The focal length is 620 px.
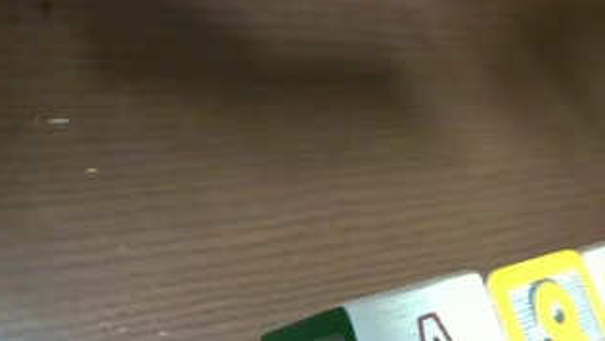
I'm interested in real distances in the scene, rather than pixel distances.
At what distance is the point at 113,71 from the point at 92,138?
2.3cm

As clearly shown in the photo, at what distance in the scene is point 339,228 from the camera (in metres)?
0.245

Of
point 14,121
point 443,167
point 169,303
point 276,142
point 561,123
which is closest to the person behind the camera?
point 14,121

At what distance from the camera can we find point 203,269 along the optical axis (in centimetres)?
21.4

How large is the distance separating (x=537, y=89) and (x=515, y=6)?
0.042m

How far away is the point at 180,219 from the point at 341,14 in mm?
104

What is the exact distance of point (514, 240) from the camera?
0.975 ft

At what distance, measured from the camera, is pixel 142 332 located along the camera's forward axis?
20.2 cm

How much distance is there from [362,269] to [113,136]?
110 mm

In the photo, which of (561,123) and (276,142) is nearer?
(276,142)

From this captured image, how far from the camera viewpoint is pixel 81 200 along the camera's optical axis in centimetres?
19.4

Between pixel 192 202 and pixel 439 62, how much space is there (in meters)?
0.130

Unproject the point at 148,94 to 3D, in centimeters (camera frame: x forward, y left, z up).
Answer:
(20.7, 5.1, 2.5)

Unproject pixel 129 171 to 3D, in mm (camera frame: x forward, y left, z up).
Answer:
(202, 56, 0)

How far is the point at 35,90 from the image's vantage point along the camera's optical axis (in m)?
0.189

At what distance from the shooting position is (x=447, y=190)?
0.903ft

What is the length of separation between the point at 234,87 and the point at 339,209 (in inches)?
2.49

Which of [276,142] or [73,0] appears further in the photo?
[276,142]

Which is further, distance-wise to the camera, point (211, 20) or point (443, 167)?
point (443, 167)

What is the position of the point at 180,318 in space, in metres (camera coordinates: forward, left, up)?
(0.209, 0.041, -0.050)

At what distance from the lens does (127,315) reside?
20.0 centimetres

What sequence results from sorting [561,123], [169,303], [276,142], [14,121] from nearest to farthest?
[14,121] < [169,303] < [276,142] < [561,123]

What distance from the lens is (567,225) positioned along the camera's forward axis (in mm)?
319
